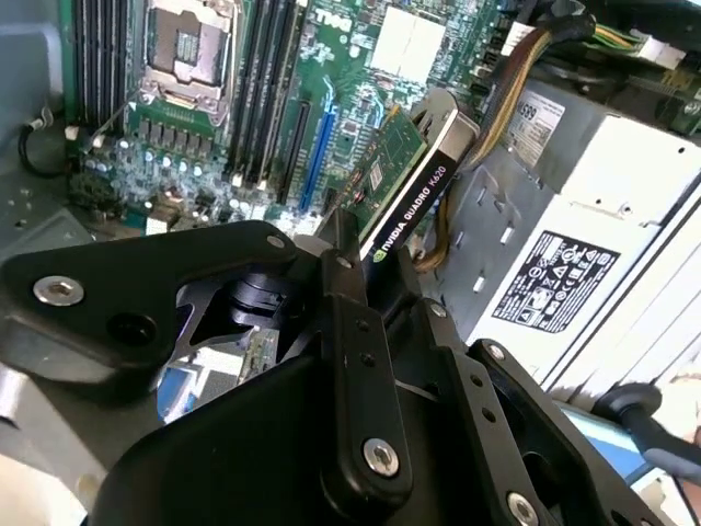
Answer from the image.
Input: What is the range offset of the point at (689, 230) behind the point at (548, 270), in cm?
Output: About 17.3 cm
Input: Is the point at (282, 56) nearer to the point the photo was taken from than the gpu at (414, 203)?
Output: No
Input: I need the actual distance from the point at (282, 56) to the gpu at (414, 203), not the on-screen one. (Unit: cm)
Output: About 24.9 cm
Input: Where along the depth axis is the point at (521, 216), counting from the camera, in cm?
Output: About 25.9 cm
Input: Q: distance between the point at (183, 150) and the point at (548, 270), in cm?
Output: About 29.8 cm
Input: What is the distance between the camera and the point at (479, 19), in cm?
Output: About 31.3 cm
